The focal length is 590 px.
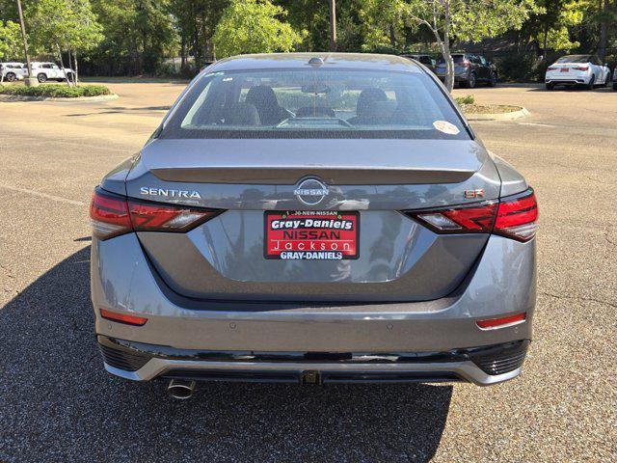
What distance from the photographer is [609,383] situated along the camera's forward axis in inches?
124

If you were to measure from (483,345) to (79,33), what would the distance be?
3060 centimetres

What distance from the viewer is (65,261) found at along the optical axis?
5.17 meters

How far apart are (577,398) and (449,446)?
83 cm

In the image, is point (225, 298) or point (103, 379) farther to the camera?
point (103, 379)

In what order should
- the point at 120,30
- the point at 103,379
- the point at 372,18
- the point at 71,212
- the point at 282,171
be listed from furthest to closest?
the point at 120,30
the point at 372,18
the point at 71,212
the point at 103,379
the point at 282,171

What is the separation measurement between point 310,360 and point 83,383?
1.52 meters

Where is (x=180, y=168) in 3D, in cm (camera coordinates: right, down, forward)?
(-50, -25, 230)

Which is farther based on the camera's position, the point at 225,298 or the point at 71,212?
the point at 71,212

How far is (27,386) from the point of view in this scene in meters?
3.17

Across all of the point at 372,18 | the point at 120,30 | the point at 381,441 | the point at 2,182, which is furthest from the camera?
the point at 120,30

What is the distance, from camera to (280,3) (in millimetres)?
47125

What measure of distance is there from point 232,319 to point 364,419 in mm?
988

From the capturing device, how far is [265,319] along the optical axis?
7.52 ft

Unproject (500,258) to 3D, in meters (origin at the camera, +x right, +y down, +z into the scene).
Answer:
(0.78, 0.11, 2.38)

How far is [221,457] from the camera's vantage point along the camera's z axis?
2.57 metres

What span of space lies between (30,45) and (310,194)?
3513 cm

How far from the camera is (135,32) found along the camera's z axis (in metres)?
60.3

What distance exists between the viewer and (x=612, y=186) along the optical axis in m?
7.98

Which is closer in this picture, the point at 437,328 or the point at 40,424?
the point at 437,328

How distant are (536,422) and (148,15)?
205 ft

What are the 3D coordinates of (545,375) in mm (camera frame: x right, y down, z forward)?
(1309, 797, 3250)

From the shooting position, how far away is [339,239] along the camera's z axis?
7.50ft
